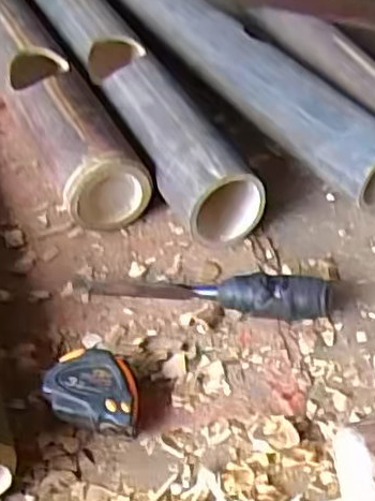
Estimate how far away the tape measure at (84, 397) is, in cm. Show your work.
Endpoints: (41, 391), (138, 391)
True span ≈ 7.3 cm
Span in pixels = 138 − 41 = 97 px
Focal length ≈ 700 px
Depth = focal length × true span ÷ span in pixels = 700 × 7.3 ÷ 97 = 52.7 cm
